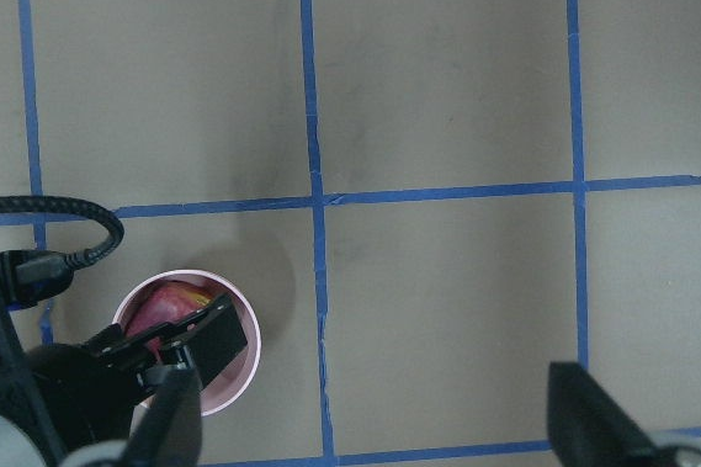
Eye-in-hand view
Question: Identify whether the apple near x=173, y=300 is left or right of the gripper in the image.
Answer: Left

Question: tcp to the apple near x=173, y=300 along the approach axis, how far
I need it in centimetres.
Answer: 29.9 cm

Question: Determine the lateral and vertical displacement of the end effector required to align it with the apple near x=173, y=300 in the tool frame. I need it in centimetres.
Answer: 14.1 cm left, 7.7 cm down

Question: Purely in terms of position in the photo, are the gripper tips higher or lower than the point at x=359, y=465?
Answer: Higher

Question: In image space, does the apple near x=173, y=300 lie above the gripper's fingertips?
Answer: Yes

